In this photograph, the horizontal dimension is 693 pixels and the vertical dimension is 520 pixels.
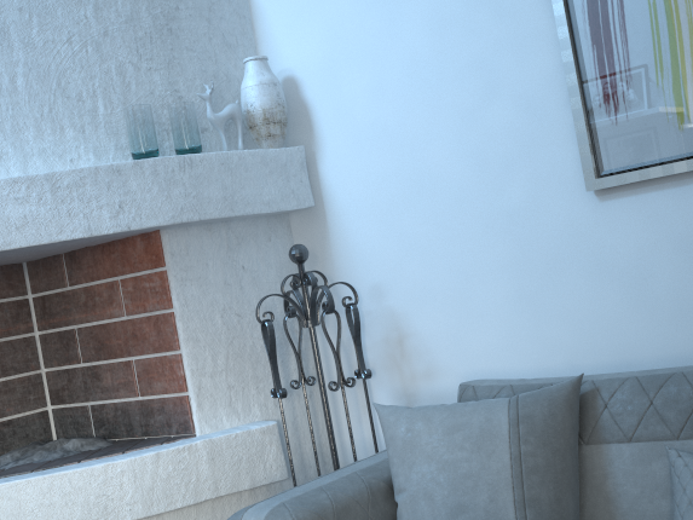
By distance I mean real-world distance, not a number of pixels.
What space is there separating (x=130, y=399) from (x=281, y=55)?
137cm

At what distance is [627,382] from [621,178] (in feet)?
2.58

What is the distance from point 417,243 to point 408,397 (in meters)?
0.55

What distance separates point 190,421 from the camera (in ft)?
12.0

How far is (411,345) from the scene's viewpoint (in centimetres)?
373

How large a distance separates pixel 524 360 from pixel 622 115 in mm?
848

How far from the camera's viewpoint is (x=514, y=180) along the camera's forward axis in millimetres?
3414

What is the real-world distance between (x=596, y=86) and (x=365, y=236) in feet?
3.33

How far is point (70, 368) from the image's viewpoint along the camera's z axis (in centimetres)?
402

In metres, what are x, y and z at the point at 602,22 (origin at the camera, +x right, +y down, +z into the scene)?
(0.75, -0.70, 3.14)

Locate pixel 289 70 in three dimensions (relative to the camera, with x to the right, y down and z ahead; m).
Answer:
(-0.21, -0.70, 3.95)

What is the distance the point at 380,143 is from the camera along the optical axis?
3724 mm

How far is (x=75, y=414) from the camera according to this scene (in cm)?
402

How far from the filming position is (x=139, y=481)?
3.44 metres

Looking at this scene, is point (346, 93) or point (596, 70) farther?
point (346, 93)

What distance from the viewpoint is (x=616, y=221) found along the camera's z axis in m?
3.22

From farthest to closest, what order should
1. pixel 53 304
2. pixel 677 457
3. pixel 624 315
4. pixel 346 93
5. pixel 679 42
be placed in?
pixel 53 304, pixel 346 93, pixel 624 315, pixel 679 42, pixel 677 457

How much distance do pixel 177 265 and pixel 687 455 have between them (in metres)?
1.90

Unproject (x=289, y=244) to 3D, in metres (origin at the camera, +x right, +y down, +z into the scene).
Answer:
(-0.21, -0.06, 3.99)

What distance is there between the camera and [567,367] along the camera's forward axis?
336cm

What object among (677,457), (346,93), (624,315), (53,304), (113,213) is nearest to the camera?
(677,457)

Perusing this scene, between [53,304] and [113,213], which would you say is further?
[53,304]

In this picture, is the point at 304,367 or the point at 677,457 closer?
the point at 677,457
